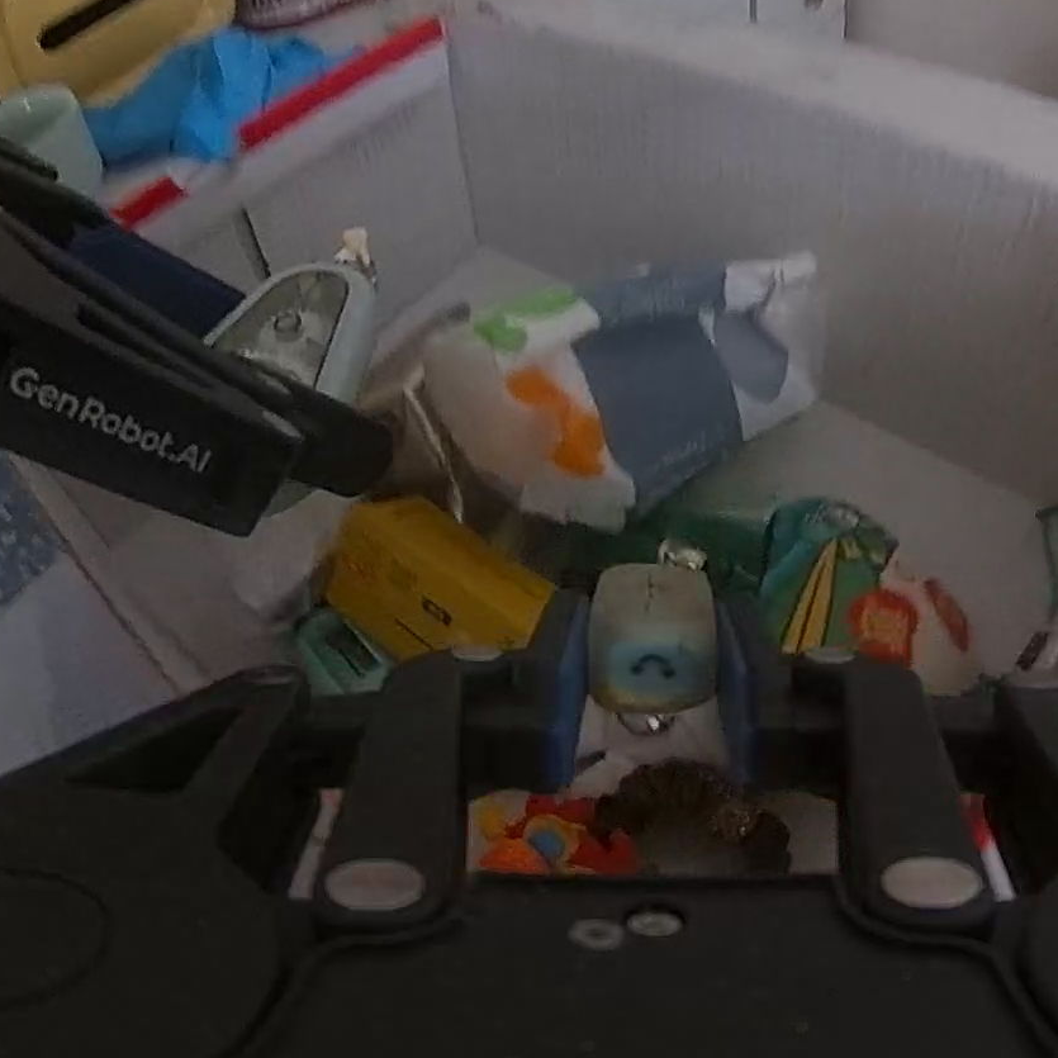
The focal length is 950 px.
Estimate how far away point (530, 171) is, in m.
0.345
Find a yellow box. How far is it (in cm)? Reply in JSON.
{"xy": [420, 583], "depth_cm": 23.4}
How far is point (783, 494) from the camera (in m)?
0.294
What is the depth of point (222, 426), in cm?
12.8
